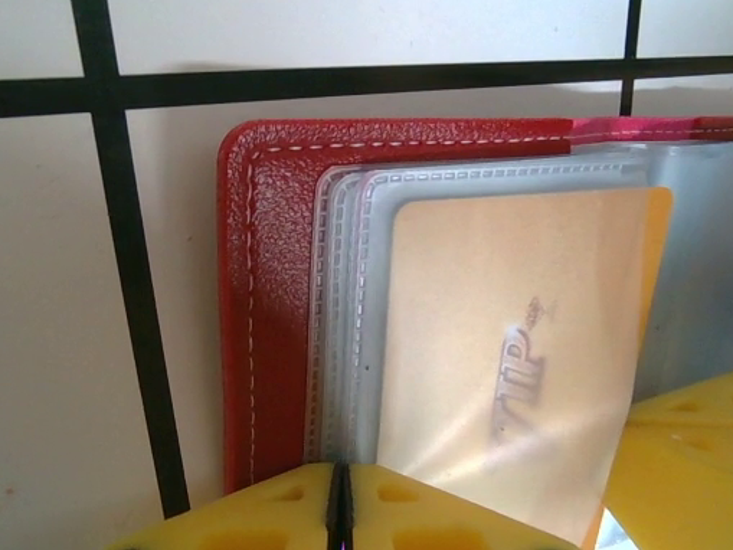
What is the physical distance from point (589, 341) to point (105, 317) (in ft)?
0.26

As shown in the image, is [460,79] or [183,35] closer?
[183,35]

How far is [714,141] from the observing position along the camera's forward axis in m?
0.12

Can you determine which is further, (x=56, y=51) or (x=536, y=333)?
(x=536, y=333)

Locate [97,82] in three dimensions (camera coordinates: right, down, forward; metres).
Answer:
(-0.031, -0.022, 0.065)

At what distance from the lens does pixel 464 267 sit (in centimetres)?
8.5

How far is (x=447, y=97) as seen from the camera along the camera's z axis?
93 mm

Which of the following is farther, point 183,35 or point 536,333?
point 536,333

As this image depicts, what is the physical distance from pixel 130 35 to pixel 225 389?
4.7 centimetres

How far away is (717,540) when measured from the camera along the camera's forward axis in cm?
9.6

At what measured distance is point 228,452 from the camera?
8.2cm

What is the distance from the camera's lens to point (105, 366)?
2.85 inches

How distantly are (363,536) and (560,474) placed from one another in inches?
2.25

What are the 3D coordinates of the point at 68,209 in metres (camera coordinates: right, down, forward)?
(-0.036, -0.008, 0.066)

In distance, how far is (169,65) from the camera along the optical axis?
0.225 ft

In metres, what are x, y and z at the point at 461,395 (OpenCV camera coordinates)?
(0.015, 0.019, 0.092)

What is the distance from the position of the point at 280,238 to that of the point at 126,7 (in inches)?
1.28

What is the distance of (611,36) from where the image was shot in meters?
0.11

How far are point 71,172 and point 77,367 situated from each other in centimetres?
2.5

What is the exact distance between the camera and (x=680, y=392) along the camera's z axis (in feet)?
0.40

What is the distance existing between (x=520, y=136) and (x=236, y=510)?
6.8cm
